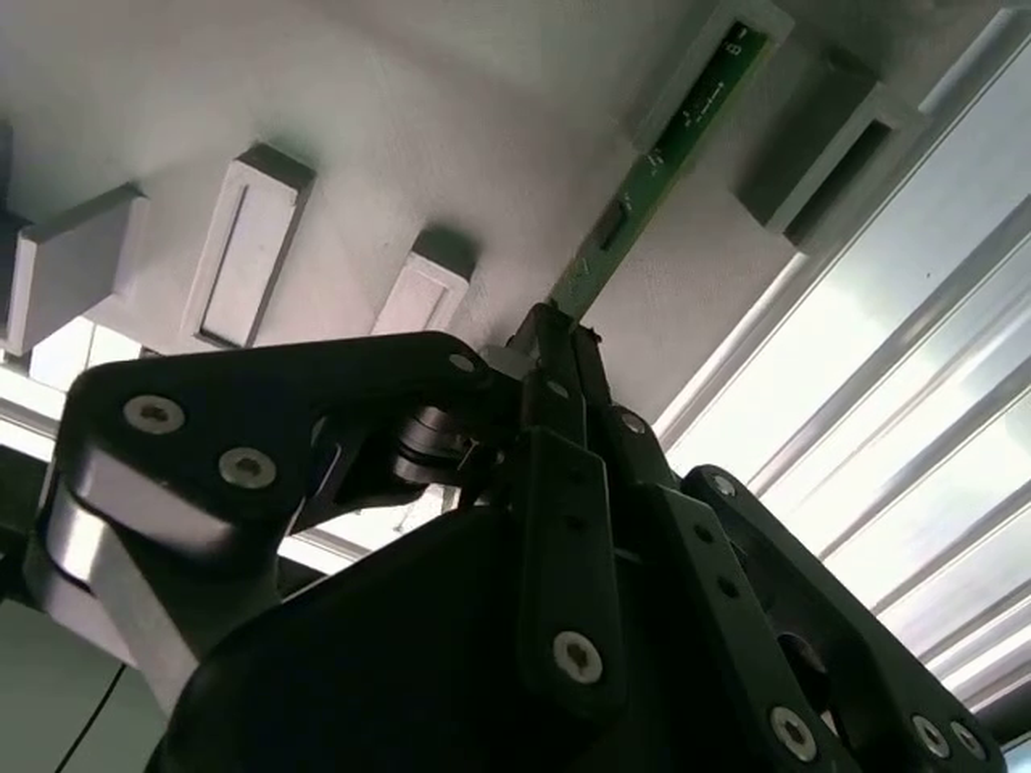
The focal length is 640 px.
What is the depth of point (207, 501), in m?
0.067
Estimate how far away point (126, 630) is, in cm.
7.2
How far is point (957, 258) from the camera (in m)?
0.173
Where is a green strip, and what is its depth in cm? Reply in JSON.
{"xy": [661, 168], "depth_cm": 14.0}
